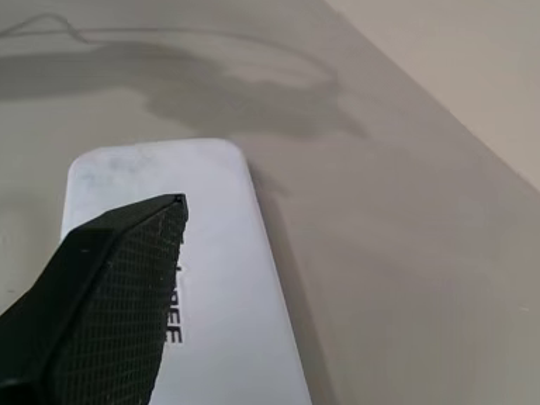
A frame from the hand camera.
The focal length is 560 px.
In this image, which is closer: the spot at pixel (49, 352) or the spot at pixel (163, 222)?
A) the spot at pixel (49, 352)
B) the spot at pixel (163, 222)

A)

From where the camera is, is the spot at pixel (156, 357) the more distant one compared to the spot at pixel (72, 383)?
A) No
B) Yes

B)

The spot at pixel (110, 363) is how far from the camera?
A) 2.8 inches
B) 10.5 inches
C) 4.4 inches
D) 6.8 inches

A)

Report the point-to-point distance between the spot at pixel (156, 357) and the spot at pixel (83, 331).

1.0 inches.

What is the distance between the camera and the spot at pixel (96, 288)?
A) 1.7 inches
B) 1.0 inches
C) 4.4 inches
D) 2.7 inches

D)

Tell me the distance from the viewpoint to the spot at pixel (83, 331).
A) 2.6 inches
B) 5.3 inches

A)

